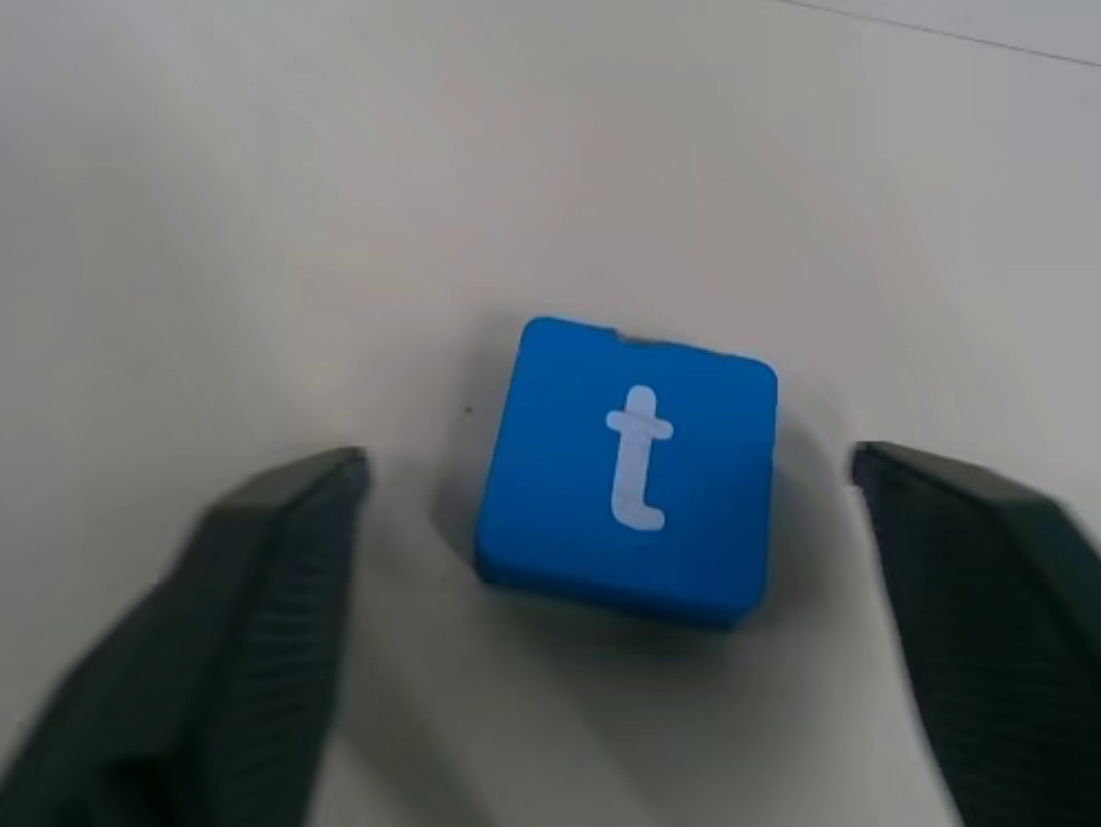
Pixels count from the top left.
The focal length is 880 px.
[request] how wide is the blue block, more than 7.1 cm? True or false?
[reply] False
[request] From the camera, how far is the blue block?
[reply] 9.6 cm
